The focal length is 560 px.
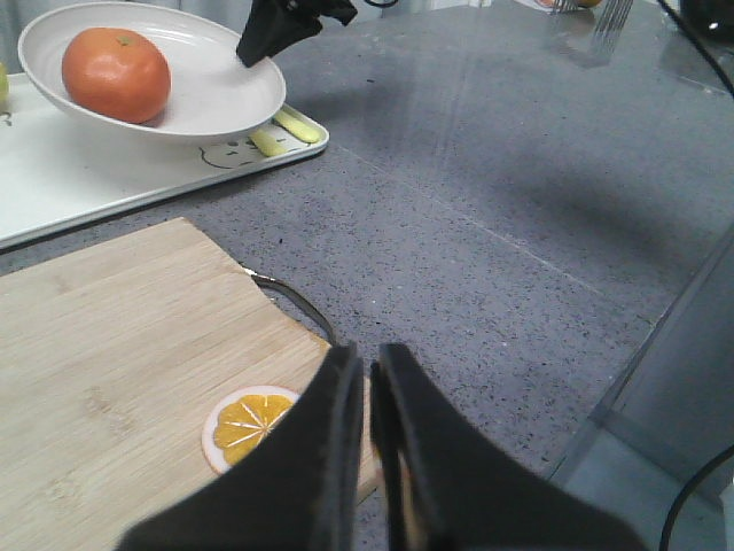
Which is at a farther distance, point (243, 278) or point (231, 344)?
point (243, 278)

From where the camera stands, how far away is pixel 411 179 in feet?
1.791

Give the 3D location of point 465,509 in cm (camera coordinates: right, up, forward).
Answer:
(1.1, -2.9, 6.3)

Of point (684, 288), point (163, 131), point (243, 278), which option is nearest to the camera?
point (243, 278)

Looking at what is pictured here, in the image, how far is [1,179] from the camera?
1.453 ft

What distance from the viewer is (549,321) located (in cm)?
40.6

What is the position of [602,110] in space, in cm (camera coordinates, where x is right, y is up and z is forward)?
(32.1, 19.0, 77.4)

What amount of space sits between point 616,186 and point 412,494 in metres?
0.589

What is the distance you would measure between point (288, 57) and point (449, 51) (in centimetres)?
27.5

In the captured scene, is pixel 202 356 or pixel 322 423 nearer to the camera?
pixel 322 423

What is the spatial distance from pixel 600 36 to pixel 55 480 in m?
1.160

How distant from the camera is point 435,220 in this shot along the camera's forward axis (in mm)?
492

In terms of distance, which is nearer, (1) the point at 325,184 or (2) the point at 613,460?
(1) the point at 325,184

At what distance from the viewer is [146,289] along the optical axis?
0.353 meters

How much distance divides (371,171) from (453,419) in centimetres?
47.1

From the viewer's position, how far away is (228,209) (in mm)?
463

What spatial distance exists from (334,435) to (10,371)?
279mm

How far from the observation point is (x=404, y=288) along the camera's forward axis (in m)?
0.413

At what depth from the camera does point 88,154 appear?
19.29 inches

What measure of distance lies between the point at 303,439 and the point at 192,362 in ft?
0.828

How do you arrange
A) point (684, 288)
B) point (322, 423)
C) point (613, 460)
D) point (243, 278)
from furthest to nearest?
point (613, 460) → point (684, 288) → point (243, 278) → point (322, 423)

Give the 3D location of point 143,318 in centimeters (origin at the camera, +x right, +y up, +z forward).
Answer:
(-13.2, -4.0, 33.4)

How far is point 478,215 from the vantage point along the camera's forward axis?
1.670 ft
